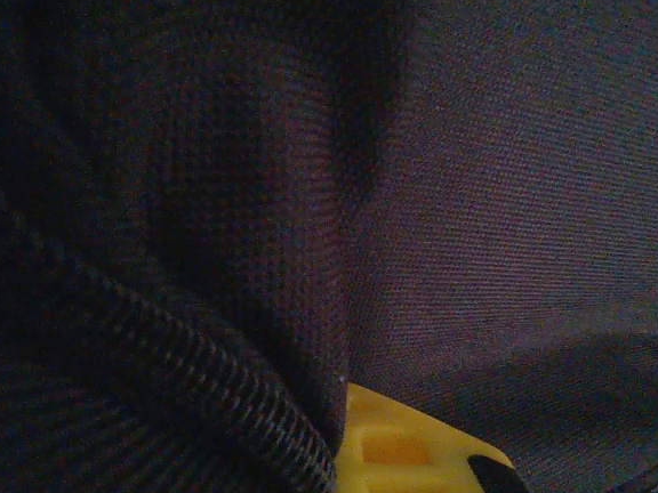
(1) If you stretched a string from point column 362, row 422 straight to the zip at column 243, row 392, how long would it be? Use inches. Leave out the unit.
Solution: 1.1
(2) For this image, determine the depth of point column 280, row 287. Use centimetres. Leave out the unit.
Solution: 6.6
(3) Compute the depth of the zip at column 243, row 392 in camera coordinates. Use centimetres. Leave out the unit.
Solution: 5.3
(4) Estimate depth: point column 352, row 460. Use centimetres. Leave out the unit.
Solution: 6.4
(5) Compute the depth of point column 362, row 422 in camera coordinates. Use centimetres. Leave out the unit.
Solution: 7.4
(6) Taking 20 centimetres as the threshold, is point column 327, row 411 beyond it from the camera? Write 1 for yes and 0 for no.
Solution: 0
